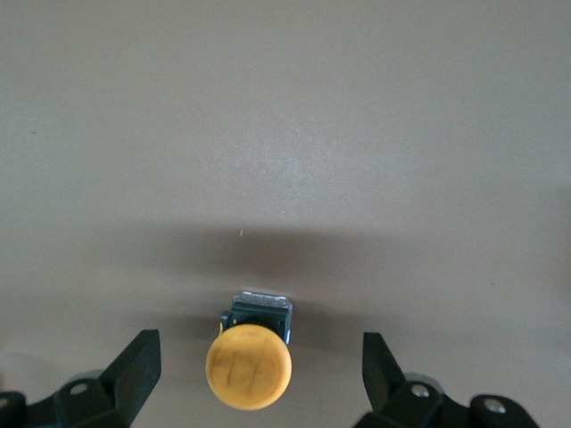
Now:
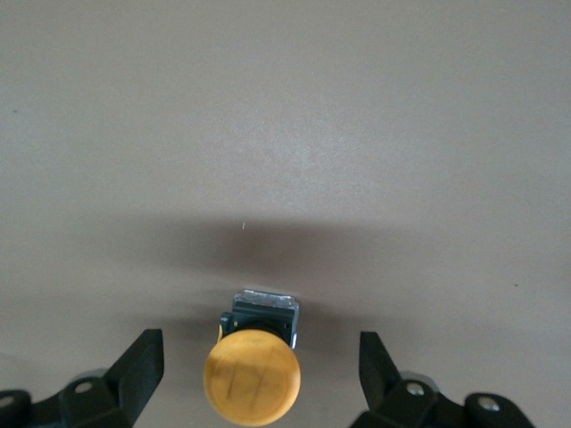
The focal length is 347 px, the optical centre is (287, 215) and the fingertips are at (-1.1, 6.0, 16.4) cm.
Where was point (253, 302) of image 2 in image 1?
[251, 302]
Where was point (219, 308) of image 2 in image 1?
[219, 307]
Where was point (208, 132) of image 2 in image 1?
[208, 148]
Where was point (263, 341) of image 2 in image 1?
[258, 334]
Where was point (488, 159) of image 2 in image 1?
[464, 168]
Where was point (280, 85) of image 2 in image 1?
[273, 104]
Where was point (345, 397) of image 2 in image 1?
[338, 390]
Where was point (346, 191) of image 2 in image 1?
[334, 200]
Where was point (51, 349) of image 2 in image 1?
[66, 349]
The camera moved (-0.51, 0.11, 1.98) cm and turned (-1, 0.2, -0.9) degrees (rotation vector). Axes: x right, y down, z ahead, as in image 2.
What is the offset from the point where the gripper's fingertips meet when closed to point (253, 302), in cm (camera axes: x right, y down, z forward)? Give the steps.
Match in image 1: (251, 302)
Lens distortion: small
With the camera's turn undone = (251, 302) rotated by (1, -0.2, 0.9) degrees = (249, 295)
Disparity in y = 295 − 302 = -7 px, too small to triangulate
Depth by eye ≈ 18.4 cm
Right of the camera = (x − centre x) × depth / focal length = (253 − 287) × 18.4 / 347 = -1.8 cm
Down from the camera = (y − centre y) × depth / focal length = (302 − 215) × 18.4 / 347 = 4.6 cm
From the fingertips = (right, down, depth) − fingertips = (-1.8, 4.6, 18.4) − (-1.1, 6.0, 16.4) = (-0.7, -1.4, 2.0) cm
Between the fingers? no
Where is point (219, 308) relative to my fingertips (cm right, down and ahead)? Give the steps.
Match in image 1: (219, 307)
Lens distortion: small
With the camera's turn undone = (219, 307) rotated by (1, -0.2, 0.9) degrees = (217, 300)
Disparity in y = 300 − 308 = -8 px, too small to triangulate
Depth by eye ≈ 21.1 cm
Right of the camera = (x − centre x) × depth / focal length = (219 − 287) × 21.1 / 347 = -4.1 cm
Down from the camera = (y − centre y) × depth / focal length = (308 − 215) × 21.1 / 347 = 5.7 cm
From the fingertips = (right, down, depth) − fingertips = (-4.1, 5.7, 21.1) − (-1.1, 6.0, 16.4) = (-3.0, -0.3, 4.7) cm
Between the fingers? no
